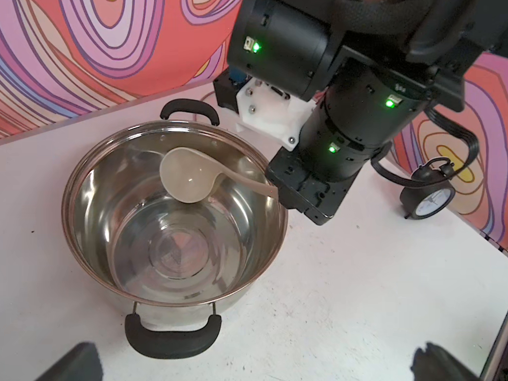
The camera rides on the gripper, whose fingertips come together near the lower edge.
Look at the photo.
Input: Horizontal alignment with the spoon requires moving which way, left or right?
Output: Left.
Input: Need depth of the black side handle seen at <157, 345> from the camera.
Output: 28.4 centimeters.
Input: So is the steel pot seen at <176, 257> left of the fingers, or right of them?
Output: Left.
Input: what's the forward distance to the steel pot from the fingertips along the tool axis
Output: 30.8 centimeters.
Input: How much farther forward along the gripper's axis is the spoon than the fingertips?
Output: 39.2 centimeters.
